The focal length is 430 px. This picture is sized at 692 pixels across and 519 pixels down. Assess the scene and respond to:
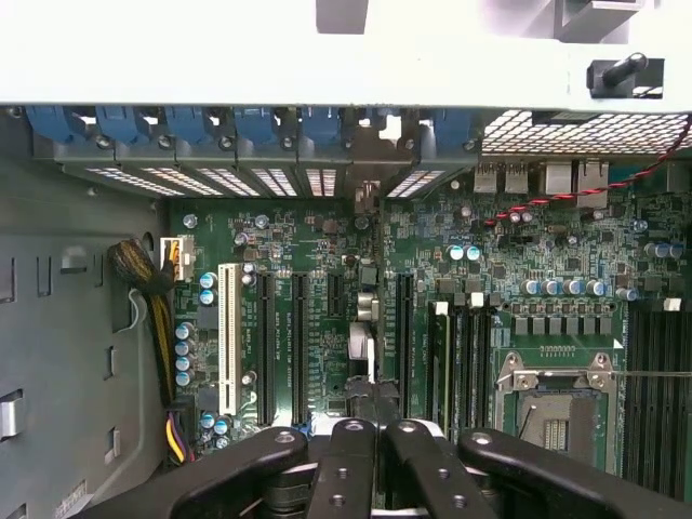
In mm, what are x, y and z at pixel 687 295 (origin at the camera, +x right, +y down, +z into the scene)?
(207, 19, 255)

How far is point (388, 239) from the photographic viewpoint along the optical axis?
0.824ft

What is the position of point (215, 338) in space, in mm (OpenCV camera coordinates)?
(-76, 44, 249)

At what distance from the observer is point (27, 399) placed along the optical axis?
139 mm

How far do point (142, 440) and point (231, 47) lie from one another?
0.679 ft

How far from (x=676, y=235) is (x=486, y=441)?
0.786 feet

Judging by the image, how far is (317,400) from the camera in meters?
0.252

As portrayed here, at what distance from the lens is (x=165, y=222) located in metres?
0.247

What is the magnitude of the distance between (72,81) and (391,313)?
191mm

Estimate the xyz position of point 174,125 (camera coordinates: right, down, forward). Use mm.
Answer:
(-52, -42, 128)

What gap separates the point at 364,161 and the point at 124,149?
3.11 inches

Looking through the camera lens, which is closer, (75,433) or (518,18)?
(75,433)

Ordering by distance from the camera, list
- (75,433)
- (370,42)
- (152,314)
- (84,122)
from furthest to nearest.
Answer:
(152,314)
(75,433)
(84,122)
(370,42)

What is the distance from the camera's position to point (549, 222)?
254 millimetres

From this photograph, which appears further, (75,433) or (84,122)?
(75,433)

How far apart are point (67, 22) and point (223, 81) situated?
37 mm

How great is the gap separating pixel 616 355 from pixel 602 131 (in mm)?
152

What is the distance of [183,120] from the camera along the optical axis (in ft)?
0.418

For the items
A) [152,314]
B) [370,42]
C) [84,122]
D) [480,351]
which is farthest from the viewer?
[480,351]

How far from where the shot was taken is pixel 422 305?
0.252 metres

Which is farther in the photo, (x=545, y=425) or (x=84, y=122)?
(x=545, y=425)

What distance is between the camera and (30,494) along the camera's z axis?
0.464 feet

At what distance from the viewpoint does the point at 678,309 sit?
24.2cm
